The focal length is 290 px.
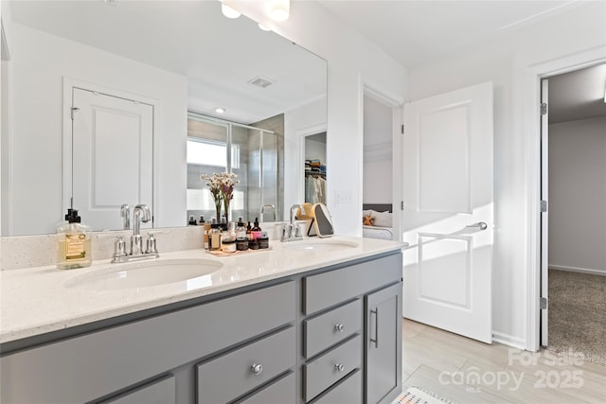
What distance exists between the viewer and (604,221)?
423cm

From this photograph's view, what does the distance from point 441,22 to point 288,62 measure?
1255mm

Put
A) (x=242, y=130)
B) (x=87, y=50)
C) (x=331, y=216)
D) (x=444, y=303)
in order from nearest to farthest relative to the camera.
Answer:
(x=87, y=50)
(x=242, y=130)
(x=331, y=216)
(x=444, y=303)

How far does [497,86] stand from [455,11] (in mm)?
717

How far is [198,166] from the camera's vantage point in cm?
136

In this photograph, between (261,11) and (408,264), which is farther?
(408,264)

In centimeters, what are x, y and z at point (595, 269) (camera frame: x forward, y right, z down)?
(433, 441, 102)

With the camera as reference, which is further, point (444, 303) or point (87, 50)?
point (444, 303)

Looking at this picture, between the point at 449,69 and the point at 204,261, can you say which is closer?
the point at 204,261

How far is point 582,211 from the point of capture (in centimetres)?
443

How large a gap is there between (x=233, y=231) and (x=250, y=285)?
46 centimetres

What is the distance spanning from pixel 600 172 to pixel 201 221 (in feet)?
18.7

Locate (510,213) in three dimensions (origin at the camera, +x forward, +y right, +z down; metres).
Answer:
(2.24, 1.63, 0.09)

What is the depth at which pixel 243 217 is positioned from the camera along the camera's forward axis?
1552 millimetres

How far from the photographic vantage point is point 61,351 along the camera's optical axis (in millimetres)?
560

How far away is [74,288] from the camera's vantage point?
2.70ft

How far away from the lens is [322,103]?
198 centimetres

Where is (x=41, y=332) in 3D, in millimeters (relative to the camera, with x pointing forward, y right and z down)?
(534, -488, 243)

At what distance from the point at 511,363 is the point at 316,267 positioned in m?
1.86

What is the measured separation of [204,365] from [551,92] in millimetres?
4550

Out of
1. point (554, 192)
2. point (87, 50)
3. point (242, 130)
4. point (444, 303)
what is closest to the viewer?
point (87, 50)

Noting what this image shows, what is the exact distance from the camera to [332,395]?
1.16 metres

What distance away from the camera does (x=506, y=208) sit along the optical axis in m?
2.26
